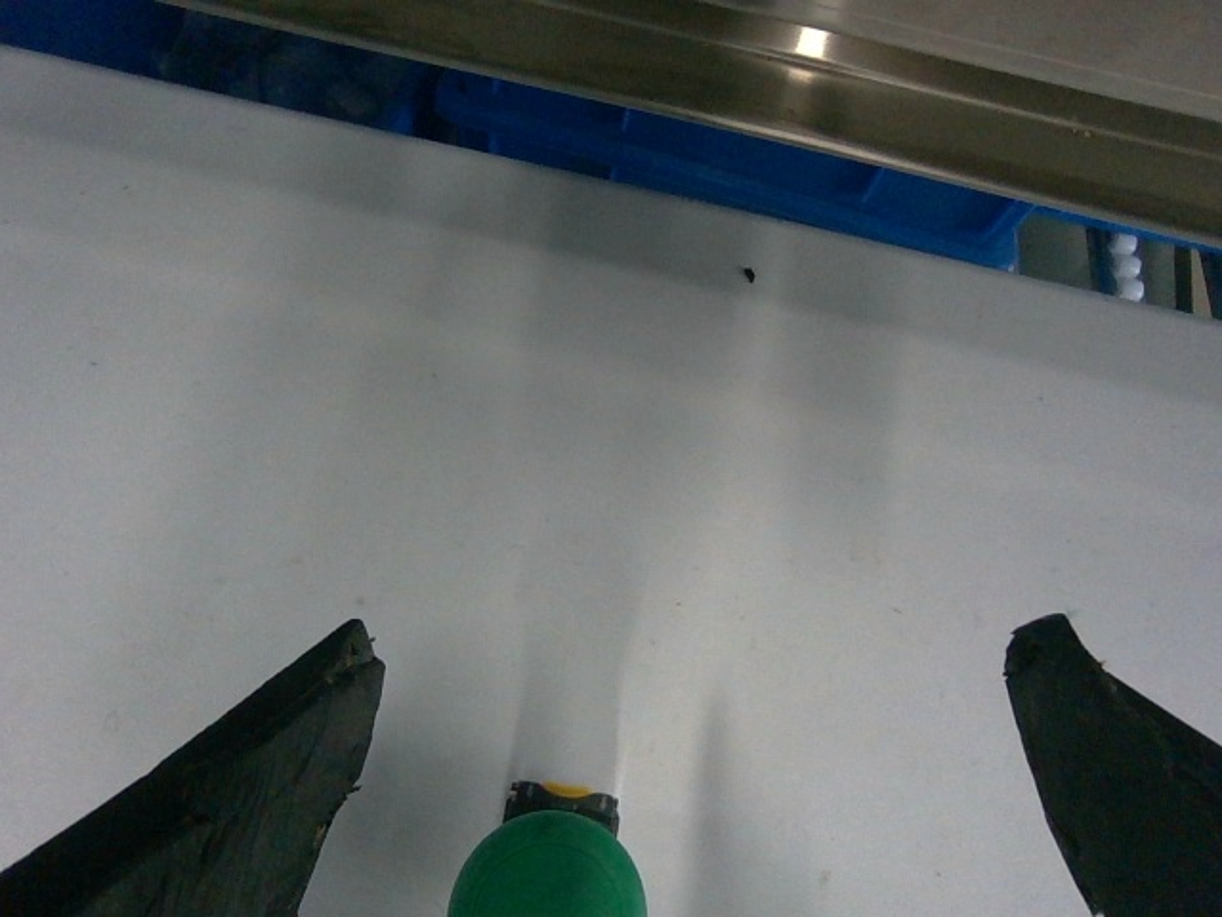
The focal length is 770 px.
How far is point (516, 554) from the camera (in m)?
0.24
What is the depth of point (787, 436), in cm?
25.7
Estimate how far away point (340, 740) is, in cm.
8.8
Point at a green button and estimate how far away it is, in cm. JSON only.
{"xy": [547, 866], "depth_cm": 14.5}
